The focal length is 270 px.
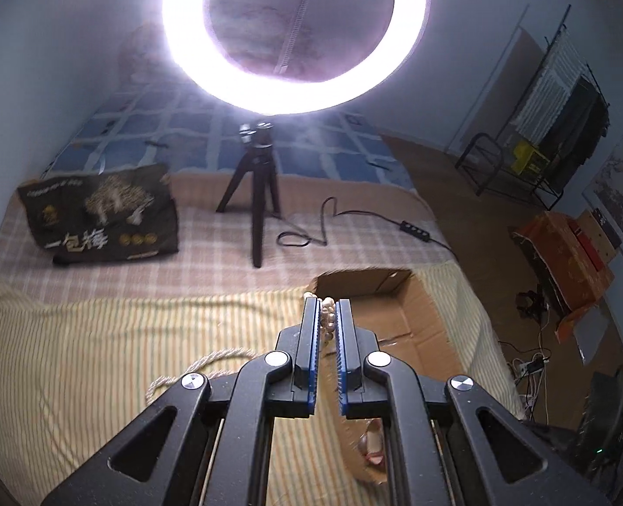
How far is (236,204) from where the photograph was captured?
46.1cm

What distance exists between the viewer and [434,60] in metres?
1.301

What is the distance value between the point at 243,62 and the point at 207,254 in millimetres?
268

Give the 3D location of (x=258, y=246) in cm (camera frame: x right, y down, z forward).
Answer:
(-7.8, -0.9, 39.0)

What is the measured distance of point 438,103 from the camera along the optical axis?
62.56 inches

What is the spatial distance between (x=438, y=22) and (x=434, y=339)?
1.808m

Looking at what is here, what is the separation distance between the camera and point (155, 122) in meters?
0.579

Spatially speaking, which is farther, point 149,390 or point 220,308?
point 220,308

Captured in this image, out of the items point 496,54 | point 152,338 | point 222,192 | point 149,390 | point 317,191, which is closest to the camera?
point 149,390

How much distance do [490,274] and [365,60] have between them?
1232mm

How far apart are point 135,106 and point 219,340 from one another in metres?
0.777

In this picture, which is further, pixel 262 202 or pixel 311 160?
pixel 311 160

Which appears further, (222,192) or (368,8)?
(222,192)

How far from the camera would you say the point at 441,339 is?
32.9cm

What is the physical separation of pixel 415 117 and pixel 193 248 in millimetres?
1874

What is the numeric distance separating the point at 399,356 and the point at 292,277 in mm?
196

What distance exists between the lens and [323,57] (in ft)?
0.728

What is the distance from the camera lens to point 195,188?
457 mm

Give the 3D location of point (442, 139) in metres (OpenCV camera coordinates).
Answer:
(1.056, -0.910, 1.860)

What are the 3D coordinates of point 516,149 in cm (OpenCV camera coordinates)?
(162.4, -80.3, 156.1)

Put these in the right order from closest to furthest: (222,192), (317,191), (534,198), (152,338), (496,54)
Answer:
(152,338) → (222,192) → (317,191) → (496,54) → (534,198)

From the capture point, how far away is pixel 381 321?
38.0 cm

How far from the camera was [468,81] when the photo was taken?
4.664ft
